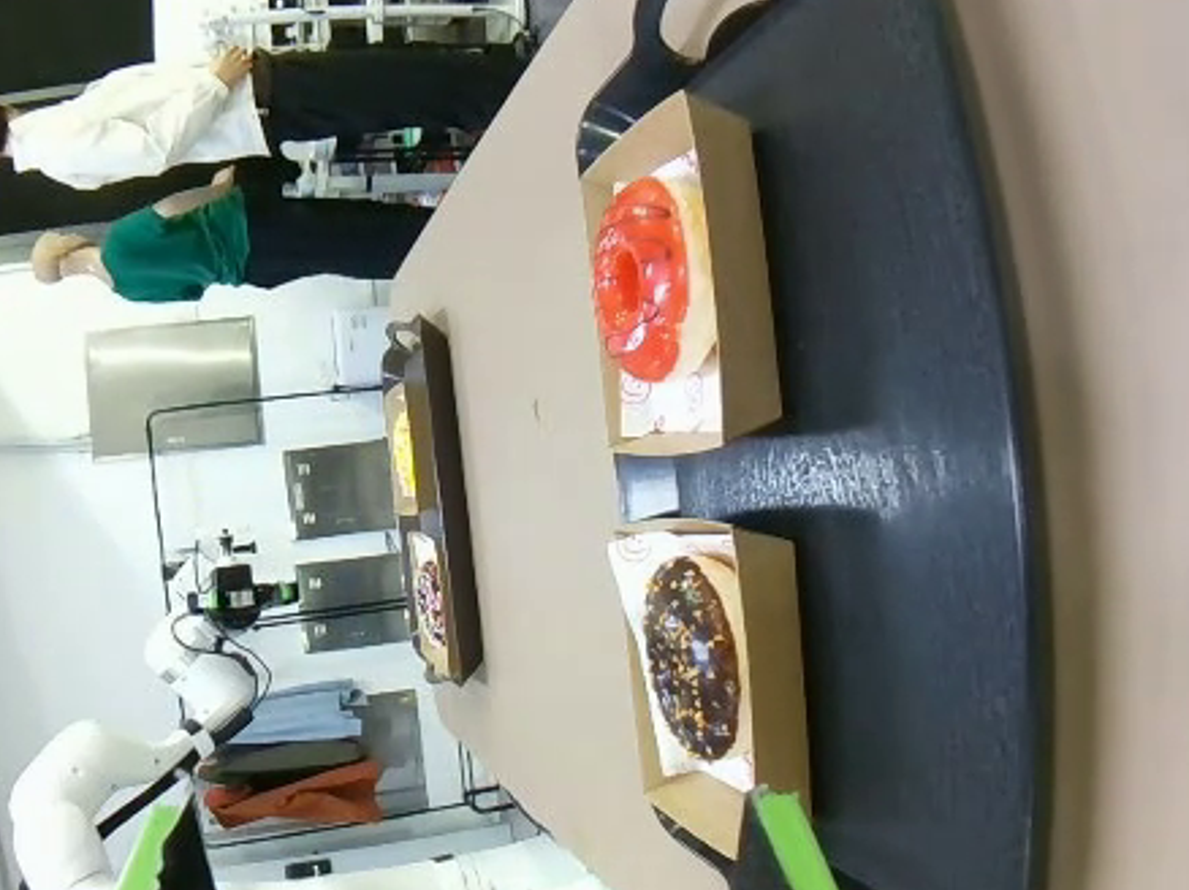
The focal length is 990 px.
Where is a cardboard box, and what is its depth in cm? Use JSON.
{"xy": [685, 123], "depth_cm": 36.8}
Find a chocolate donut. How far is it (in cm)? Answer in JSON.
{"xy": [685, 625], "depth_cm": 43.0}
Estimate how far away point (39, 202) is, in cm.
449.8
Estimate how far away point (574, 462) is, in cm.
66.2
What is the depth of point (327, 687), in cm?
458.3
